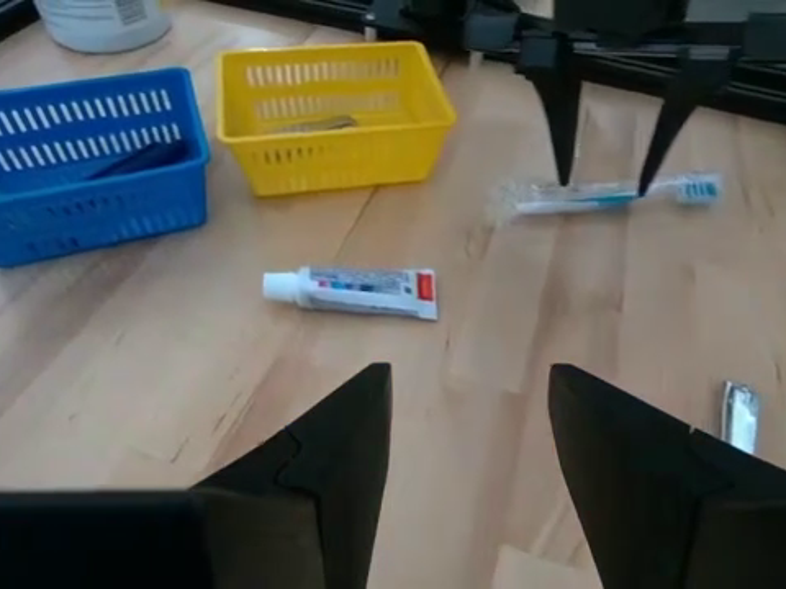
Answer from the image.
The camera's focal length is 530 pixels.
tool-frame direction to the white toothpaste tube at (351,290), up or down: Down.
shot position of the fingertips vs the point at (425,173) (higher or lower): Lower.
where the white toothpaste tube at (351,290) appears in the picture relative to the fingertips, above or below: Above.
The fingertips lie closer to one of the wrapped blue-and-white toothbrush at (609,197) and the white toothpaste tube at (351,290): the white toothpaste tube.
